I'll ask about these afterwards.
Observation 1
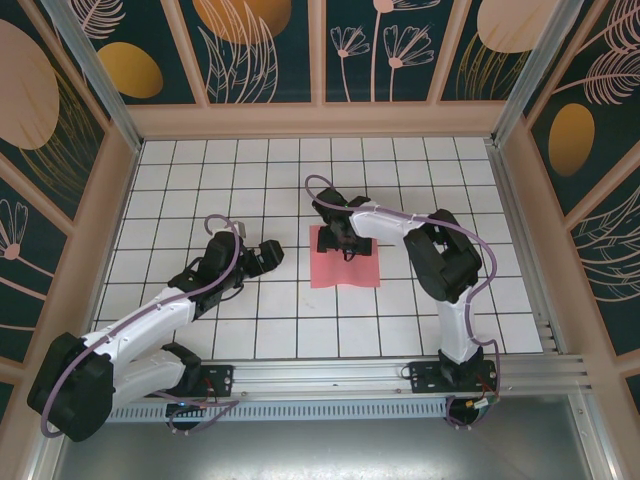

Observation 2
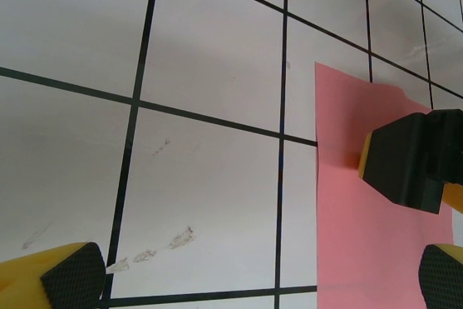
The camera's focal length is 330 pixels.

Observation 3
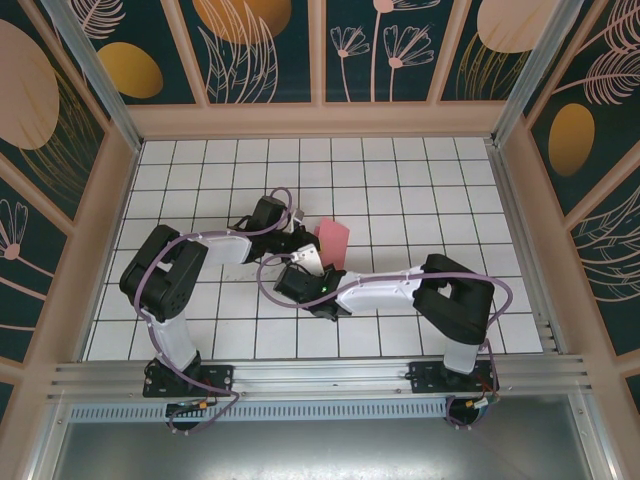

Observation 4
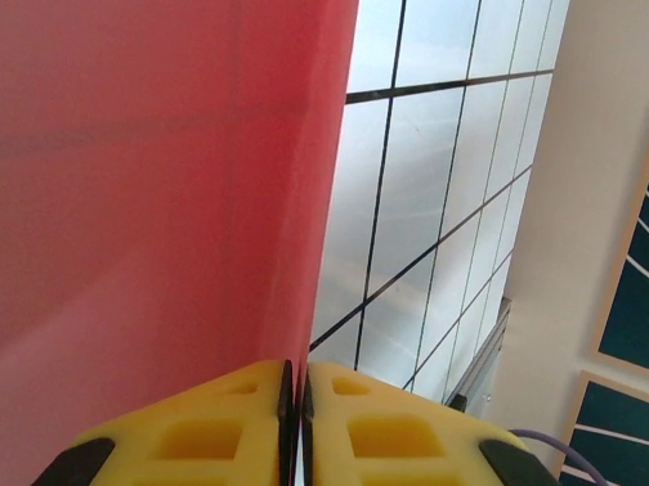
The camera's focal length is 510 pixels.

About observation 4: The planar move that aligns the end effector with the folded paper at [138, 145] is 3.5 centimeters left and 3.3 centimeters up.
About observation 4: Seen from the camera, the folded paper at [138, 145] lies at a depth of 11.2 centimeters.
